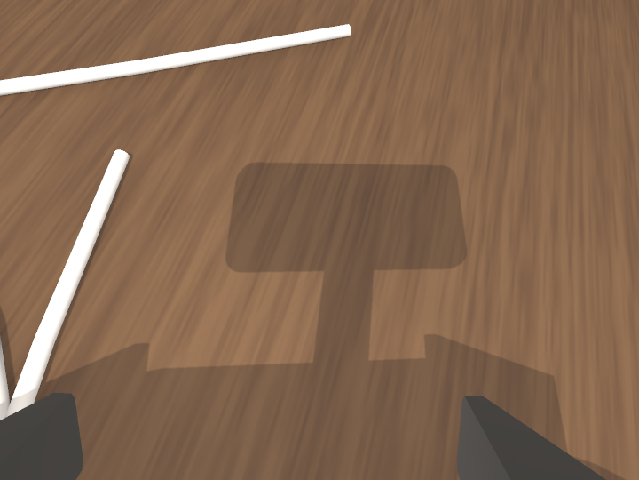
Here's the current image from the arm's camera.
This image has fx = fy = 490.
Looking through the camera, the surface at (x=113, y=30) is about 19 cm away.
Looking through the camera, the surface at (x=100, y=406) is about 12 cm away.
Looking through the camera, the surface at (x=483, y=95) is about 20 cm away.
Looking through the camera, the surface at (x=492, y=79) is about 21 cm away.
